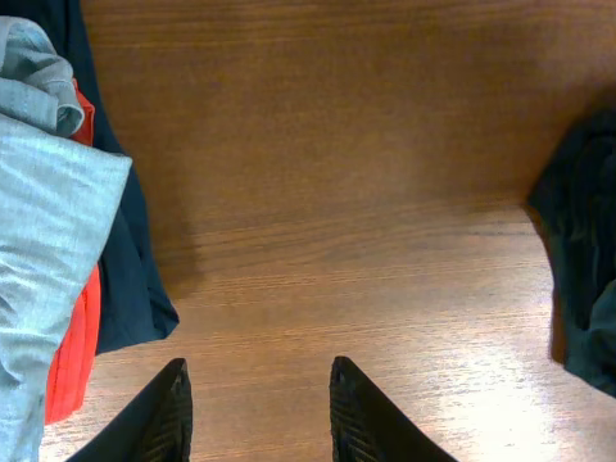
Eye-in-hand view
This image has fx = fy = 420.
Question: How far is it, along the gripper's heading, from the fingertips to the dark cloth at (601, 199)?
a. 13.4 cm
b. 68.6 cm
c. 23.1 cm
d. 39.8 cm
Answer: c

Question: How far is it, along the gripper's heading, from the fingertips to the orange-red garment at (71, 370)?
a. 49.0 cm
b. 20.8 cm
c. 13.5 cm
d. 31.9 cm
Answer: c

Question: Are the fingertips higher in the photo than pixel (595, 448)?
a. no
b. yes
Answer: b

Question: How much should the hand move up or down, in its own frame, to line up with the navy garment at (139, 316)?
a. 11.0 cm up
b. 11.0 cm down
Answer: b

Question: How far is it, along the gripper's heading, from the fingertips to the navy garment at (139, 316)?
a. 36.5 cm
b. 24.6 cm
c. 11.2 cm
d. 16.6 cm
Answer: d

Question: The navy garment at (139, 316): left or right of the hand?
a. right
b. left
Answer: b

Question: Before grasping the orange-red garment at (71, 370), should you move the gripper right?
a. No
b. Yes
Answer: a

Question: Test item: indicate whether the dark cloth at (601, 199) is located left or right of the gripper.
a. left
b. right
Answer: b

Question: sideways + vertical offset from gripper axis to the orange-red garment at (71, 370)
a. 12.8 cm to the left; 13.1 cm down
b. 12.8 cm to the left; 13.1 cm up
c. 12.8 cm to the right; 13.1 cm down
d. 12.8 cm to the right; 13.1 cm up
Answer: a

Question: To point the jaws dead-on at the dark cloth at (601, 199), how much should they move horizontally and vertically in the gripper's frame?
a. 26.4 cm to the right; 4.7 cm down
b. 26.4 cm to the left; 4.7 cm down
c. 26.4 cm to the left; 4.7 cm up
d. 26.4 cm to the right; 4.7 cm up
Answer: a

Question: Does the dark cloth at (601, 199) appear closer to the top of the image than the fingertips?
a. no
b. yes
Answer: b

